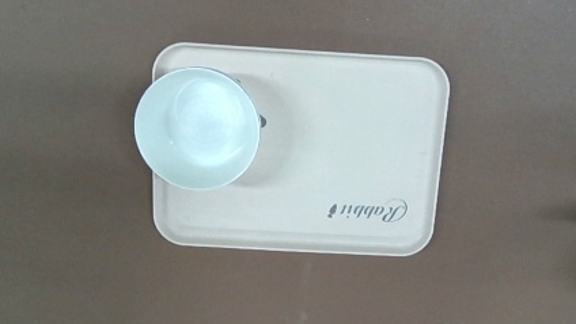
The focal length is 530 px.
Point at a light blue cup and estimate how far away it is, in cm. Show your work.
Location: (197, 118)
Edges: (135, 128), (260, 128)
Size in the image = 260 - 135 = 125 px
True size ≈ 11.7 cm
Depth = focal length · true size / size in the image = 530 · 11.7 / 125 = 49.6 cm
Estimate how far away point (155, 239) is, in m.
0.58
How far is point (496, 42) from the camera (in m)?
0.55
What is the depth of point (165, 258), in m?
0.59
